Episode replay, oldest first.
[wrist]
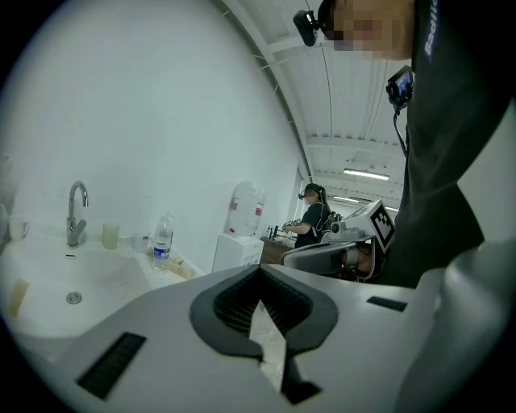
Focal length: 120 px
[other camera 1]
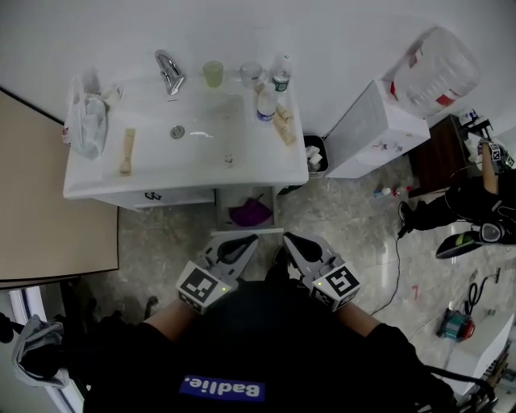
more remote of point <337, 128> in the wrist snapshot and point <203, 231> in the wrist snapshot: point <337, 128> in the wrist snapshot
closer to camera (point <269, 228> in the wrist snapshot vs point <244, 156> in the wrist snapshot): point <244, 156> in the wrist snapshot
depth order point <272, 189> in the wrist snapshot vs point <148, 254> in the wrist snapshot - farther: point <272, 189> in the wrist snapshot
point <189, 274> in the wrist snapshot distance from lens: 0.41 meters
